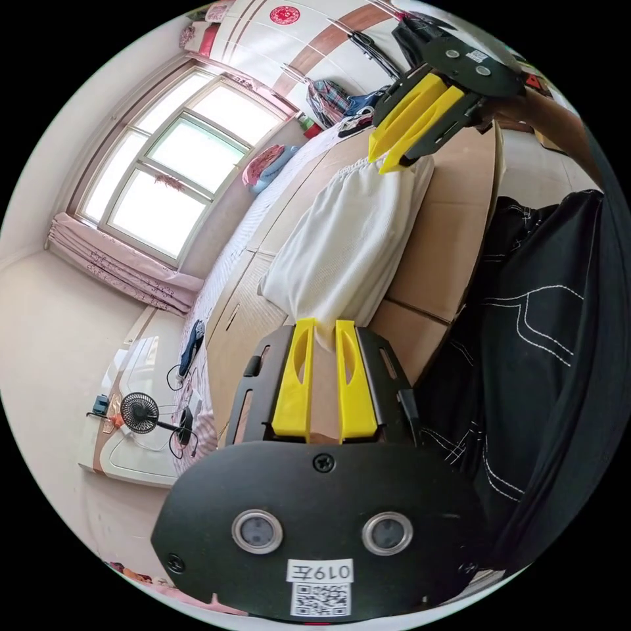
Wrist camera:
The spot at (243, 211) appears at a camera distance of 109.1 inches.
Comparing the spot at (351, 223) with the spot at (484, 310), the nearer to the camera is the spot at (484, 310).
Measured from the camera, the closer of the spot at (194, 242) and the spot at (356, 179) is the spot at (356, 179).
The real-world distance between the spot at (243, 211) and the spot at (194, 242) is approximately 41.2 inches.
From where the picture was taken, the spot at (287, 165) is about 76.6 inches away.
The direct distance between the spot at (351, 223) and the spot at (356, 179) works out to 5.2 inches.
The spot at (411, 310) sits 10.0 inches from the camera.
